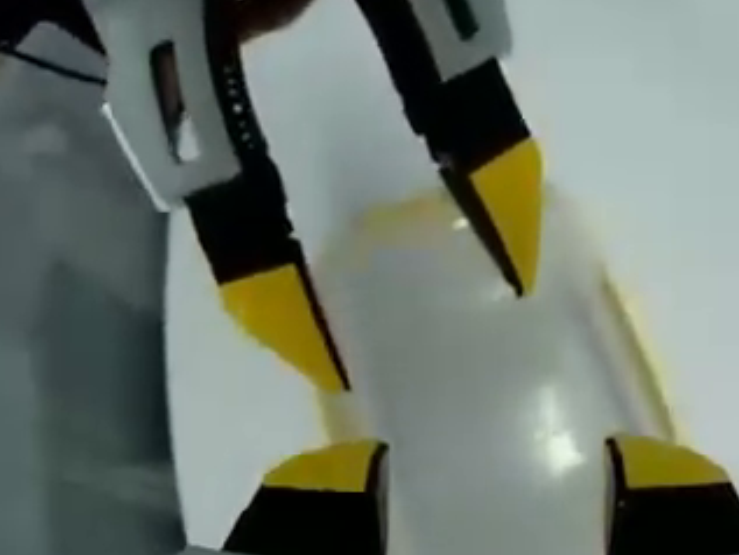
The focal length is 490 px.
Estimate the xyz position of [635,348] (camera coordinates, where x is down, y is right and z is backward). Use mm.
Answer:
(37, 121, -204)

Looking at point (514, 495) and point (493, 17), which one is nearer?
point (493, 17)

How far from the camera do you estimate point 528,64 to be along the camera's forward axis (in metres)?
0.301

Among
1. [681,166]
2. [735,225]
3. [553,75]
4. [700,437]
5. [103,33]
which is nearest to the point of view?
[103,33]

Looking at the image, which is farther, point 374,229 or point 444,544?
point 374,229

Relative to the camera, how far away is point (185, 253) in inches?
13.11

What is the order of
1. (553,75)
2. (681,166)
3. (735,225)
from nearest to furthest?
(735,225)
(681,166)
(553,75)

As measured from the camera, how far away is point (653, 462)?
84 millimetres

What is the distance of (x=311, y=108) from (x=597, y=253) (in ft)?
0.759

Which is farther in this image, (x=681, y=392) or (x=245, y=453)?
(x=245, y=453)

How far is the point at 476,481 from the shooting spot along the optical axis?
0.681 feet

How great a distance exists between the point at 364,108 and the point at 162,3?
9.96 inches

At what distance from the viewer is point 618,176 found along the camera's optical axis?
24.3cm

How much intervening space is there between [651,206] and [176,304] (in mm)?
299

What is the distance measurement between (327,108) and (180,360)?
202mm

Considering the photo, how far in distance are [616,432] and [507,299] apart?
85 mm

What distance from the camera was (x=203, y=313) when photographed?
30.4 centimetres

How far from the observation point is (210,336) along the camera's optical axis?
0.295 meters

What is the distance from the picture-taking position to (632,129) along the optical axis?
9.89 inches

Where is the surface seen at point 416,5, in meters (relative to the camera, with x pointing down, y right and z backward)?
(-0.062, 0.008, -0.101)

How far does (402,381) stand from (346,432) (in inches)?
1.54

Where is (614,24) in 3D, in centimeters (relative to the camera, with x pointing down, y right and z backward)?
(-18.5, 17.3, -29.2)

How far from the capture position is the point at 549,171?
26.0 cm
